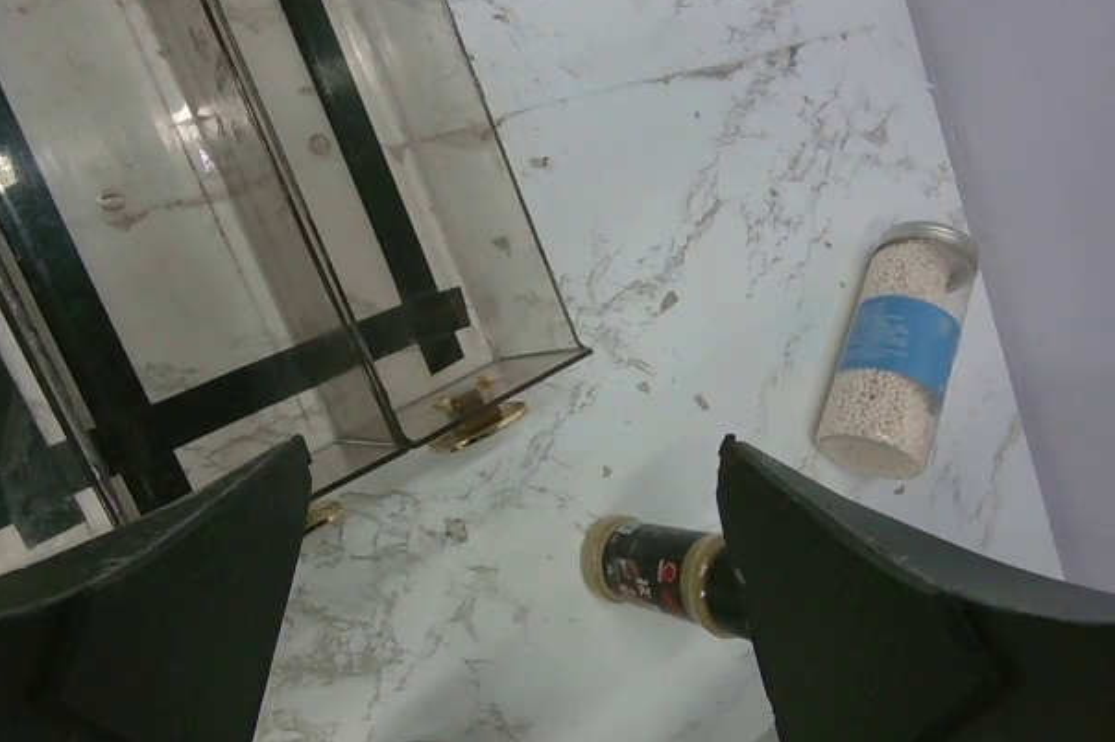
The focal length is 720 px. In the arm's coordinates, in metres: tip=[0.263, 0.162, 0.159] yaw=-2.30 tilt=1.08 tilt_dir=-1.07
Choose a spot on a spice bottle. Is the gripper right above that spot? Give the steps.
Spice bottle: at (879, 421)
Where the gripper would land: (370, 460)
Error right in the picture ≈ 0.295 m
Error up in the picture ≈ 0.015 m
Picture right, in the arm's axes = (cos(yaw), sin(yaw)) = (cos(-2.30), sin(-2.30)) = (-0.666, -0.746)
Picture up, in the arm's axes = (-sin(yaw), cos(yaw)) = (0.746, -0.666)
Move = error right × picture right + error up × picture up = 0.295 × (-0.666, -0.746) + 0.015 × (0.746, -0.666) = (-0.185, -0.230) m
Target = tip + move = (0.263, 0.162) + (-0.185, -0.230) = (0.078, -0.068) m
Length of the move = √((-0.185)² + (-0.230)²) = 0.295 m
Lined up (within 0.02 m)? 0.295 ≥ 0.02, so no
